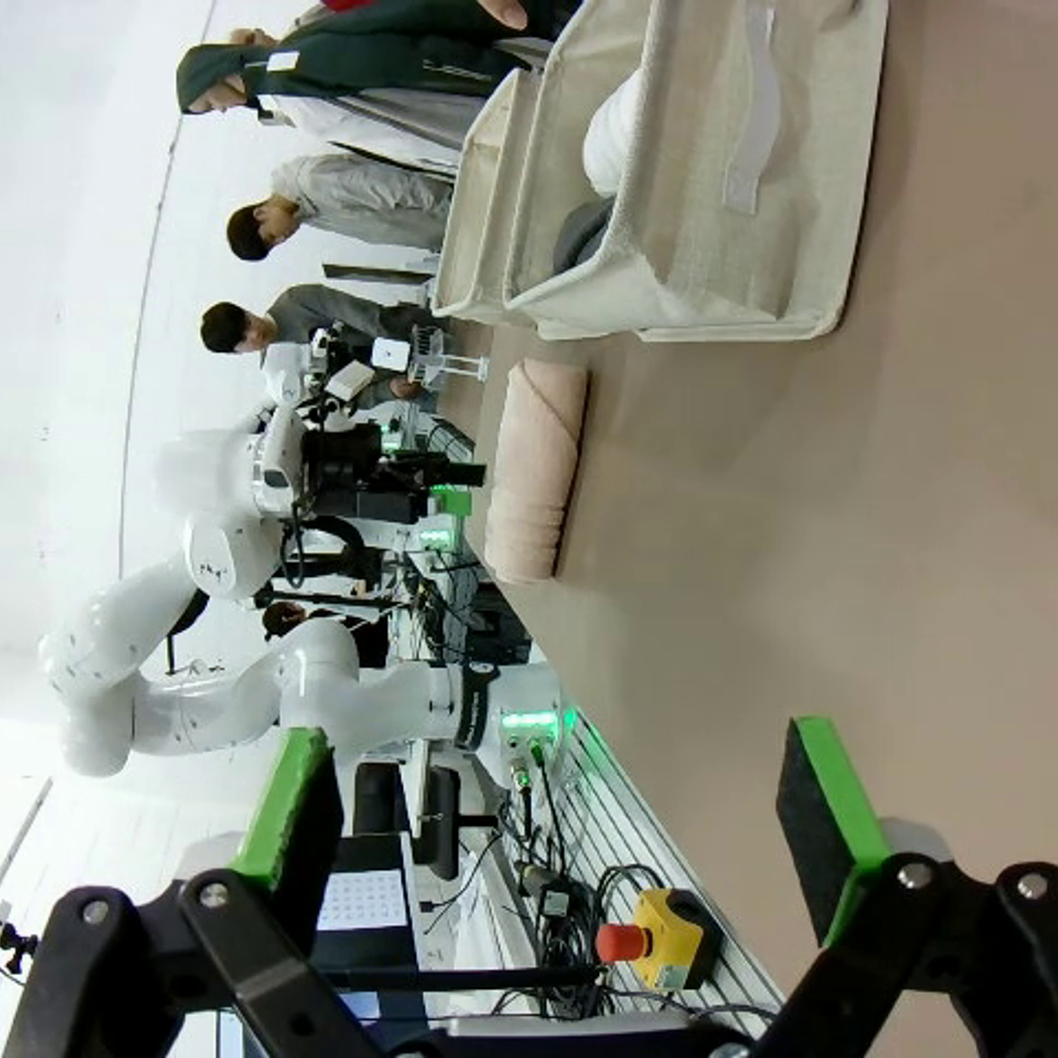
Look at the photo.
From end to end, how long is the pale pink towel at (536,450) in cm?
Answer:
roughly 21.4 cm
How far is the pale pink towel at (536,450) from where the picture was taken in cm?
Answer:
roughly 73.2 cm
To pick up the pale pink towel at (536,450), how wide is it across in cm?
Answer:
roughly 7.6 cm
